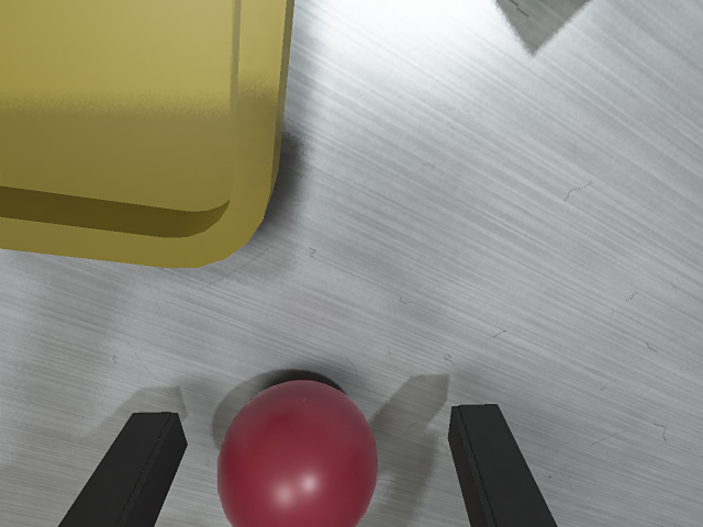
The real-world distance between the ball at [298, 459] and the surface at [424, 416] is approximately 0.054m.
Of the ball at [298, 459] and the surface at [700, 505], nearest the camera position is the ball at [298, 459].
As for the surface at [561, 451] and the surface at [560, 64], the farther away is the surface at [561, 451].
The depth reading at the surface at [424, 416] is 0.126m.
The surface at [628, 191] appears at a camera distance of 0.095m.
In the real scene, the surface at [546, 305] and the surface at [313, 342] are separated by 0.064m, point to point.
